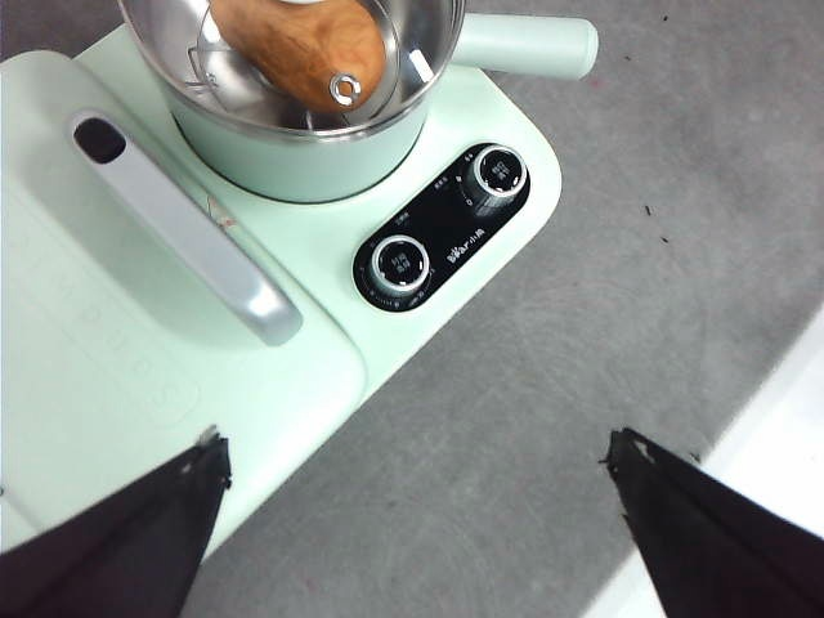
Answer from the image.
fingertips—the pot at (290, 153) distance? Report lengths in metres. Format: JSON

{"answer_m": 0.192}

